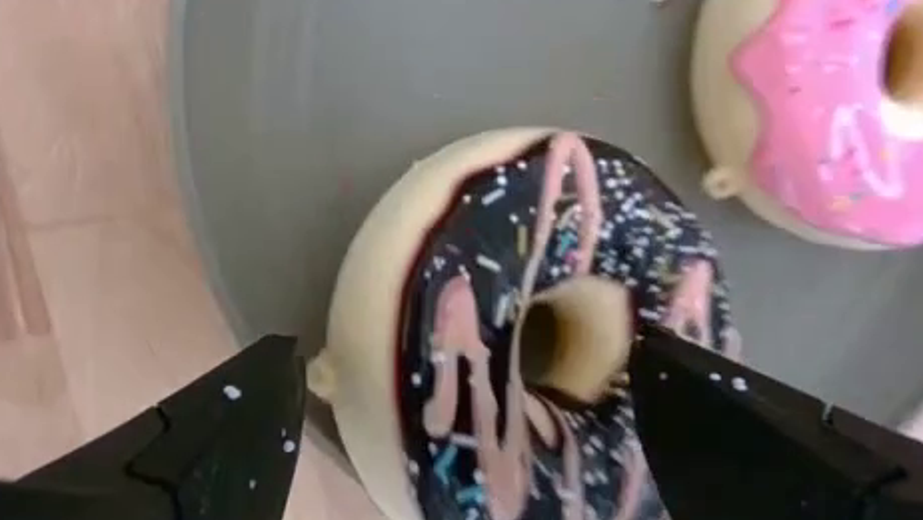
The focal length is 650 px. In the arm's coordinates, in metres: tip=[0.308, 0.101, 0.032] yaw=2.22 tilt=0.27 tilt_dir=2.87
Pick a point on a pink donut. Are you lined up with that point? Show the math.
Pink donut: pixel (882, 57)
Going straight down, the gripper lands at: (467, 347)
Error right in the picture ≈ 0.085 m
Error up in the picture ≈ 0.050 m
Picture right, in the arm's axes = (cos(yaw), sin(yaw)) = (cos(2.22), sin(2.22)) = (-0.605, 0.797)
Picture up, in the arm's axes = (-sin(yaw), cos(yaw)) = (-0.797, -0.605)
Move = error right × picture right + error up × picture up = 0.085 × (-0.605, 0.797) + 0.050 × (-0.797, -0.605) = (-0.091, 0.037) m
Goal = tip + move = (0.308, 0.101) + (-0.091, 0.037) = (0.217, 0.138) m
Distance to move = √((-0.091)² + 0.037²) = 0.098 m
Lined up (within 0.02 m)? 0.098 ≥ 0.02, so no
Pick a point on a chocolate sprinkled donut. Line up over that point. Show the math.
Chocolate sprinkled donut: pixel (540, 347)
Going straight down, the gripper lands at: (467, 347)
Error right in the picture ≈ 0.019 m
Error up in the picture ≈ -0.007 m
Picture right, in the arm's axes = (cos(yaw), sin(yaw)) = (cos(2.22), sin(2.22)) = (-0.605, 0.797)
Picture up, in the arm's axes = (-sin(yaw), cos(yaw)) = (-0.797, -0.605)
Move = error right × picture right + error up × picture up = 0.019 × (-0.605, 0.797) + (-0.007) × (-0.797, -0.605) = (-0.006, 0.019) m
Goal = tip + move = (0.308, 0.101) + (-0.006, 0.019) = (0.302, 0.120) m
Distance to move = √((-0.006)² + 0.019²) = 0.01992 m
Lined up before the move (within 0.02 m)? 0.01992 < 0.02, so yes
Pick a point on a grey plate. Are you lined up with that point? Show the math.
Grey plate: pixel (422, 15)
Going straight down, the gripper lands at: (467, 347)
Error right in the picture ≈ -0.001 m
Error up in the picture ≈ 0.058 m
Picture right, in the arm's axes = (cos(yaw), sin(yaw)) = (cos(2.22), sin(2.22)) = (-0.605, 0.797)
Picture up, in the arm's axes = (-sin(yaw), cos(yaw)) = (-0.797, -0.605)
Move = error right × picture right + error up × picture up = -0.001 × (-0.605, 0.797) + 0.058 × (-0.797, -0.605) = (-0.046, -0.036) m
Goal = tip + move = (0.308, 0.101) + (-0.046, -0.036) = (0.262, 0.065) m
Distance to move = √((-0.046)² + (-0.036)²) = 0.058 m
Lined up (within 0.02 m)? 0.058 ≥ 0.02, so no
